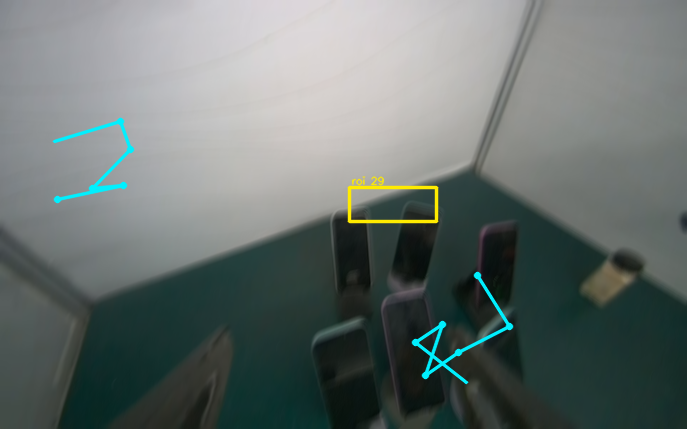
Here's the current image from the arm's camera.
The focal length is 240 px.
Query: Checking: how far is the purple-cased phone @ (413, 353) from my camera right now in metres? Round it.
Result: 0.35
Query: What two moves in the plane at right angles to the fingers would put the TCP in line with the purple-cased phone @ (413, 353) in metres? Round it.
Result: 0.11 right, 0.25 down
